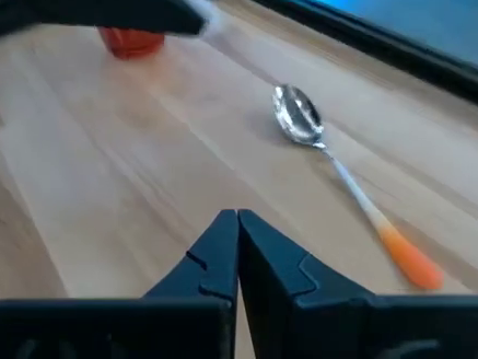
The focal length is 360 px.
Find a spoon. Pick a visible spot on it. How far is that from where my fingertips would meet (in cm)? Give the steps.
Where the fingertips would meet: at (240, 224), depth ≈ 10.9 cm
Spoon: at (298, 114), depth ≈ 27.2 cm
Forward = object depth - fingertip depth = 27.2 - 10.9 = 16.3 cm
Right of the fingertips ≈ 6.0 cm
Down from the fingertips ≈ -5.6 cm
Straight-line distance = sqrt(forward^2 + right^2 + down^2) = sqrt(16.3^2 + 6.0^2 + (-5.6)^2) = 18.2 cm
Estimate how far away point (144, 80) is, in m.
0.343
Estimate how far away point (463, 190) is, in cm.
22.7
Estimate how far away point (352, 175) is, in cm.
24.4
